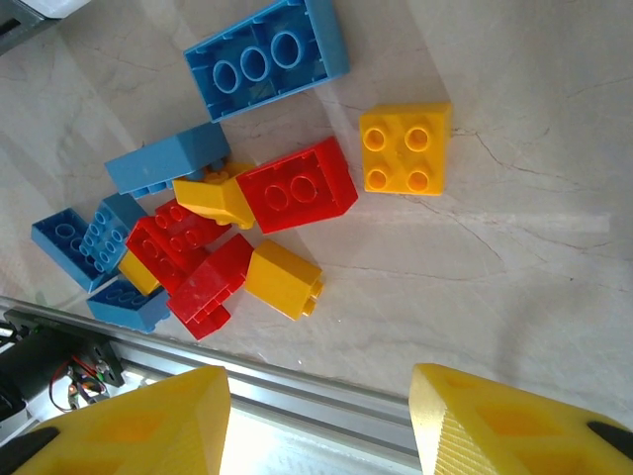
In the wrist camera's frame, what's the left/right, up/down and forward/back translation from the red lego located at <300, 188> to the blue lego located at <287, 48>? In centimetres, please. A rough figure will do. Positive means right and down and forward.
[+0, -5, -2]

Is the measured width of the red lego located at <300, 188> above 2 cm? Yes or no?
Yes.

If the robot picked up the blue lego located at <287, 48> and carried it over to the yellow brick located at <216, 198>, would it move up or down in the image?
down

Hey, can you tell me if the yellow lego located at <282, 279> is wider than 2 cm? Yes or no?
Yes.

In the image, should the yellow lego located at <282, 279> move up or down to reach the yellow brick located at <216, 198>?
up

